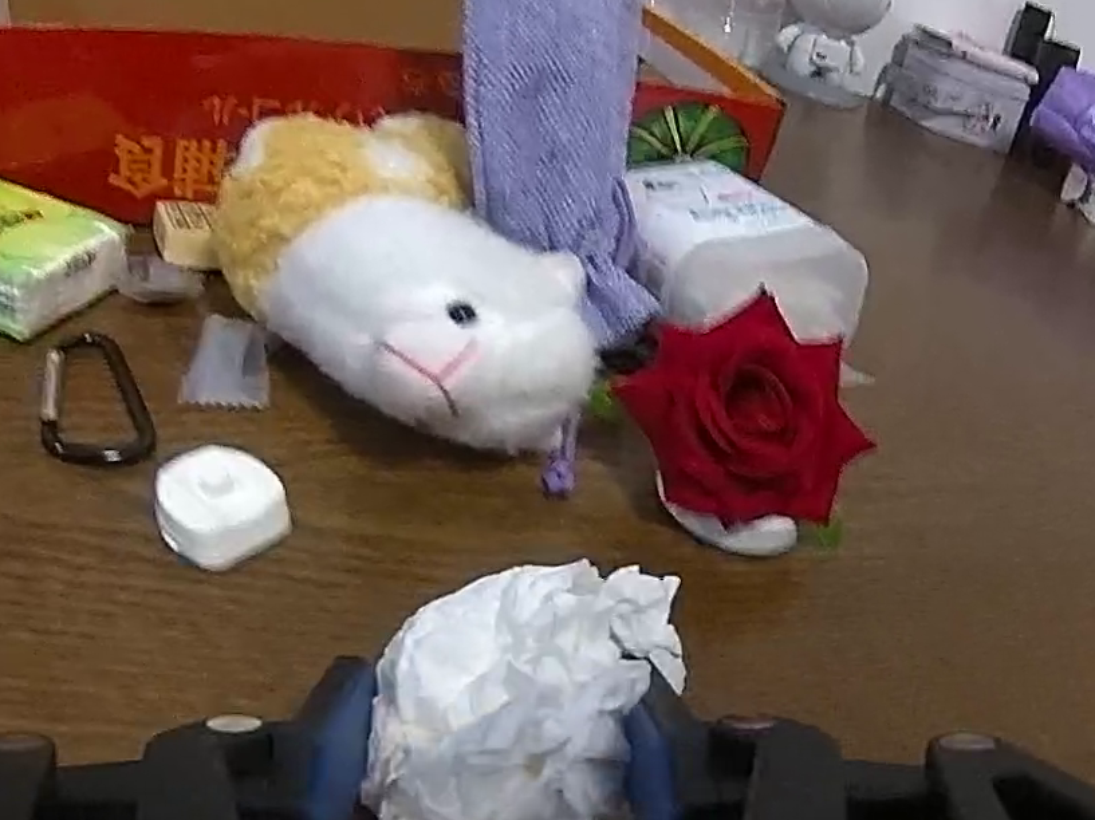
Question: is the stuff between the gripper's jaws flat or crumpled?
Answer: crumpled

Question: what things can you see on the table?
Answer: plush toy, red rose, carabiner, crumpled white paper, green pack, purple pouch, red box, small white case

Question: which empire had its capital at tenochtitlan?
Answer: the aztec empire

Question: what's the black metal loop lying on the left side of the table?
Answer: a carabiner

Question: Order the green tissue pack @ (6, 255) and the small white case @ (223, 505) by distance to the camera: which is closest?
Answer: the small white case

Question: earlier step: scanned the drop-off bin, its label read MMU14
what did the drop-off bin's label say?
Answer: MMU14

